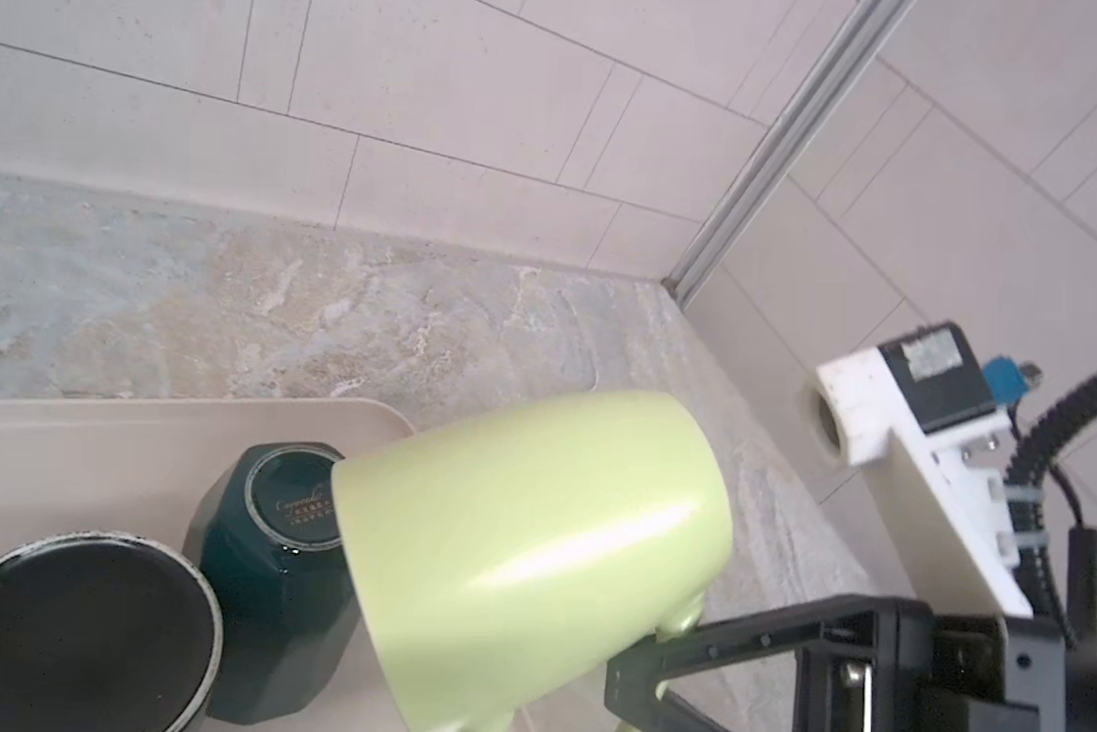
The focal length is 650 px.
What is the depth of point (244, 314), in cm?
45.6
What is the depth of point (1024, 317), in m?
0.588
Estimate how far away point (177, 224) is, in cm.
48.0
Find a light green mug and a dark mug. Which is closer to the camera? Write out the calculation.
Light green mug: at (536, 531), depth ≈ 16.9 cm
Dark mug: at (72, 650), depth ≈ 20.2 cm
Compare the depths: 16.9 < 20.2
Closer: light green mug
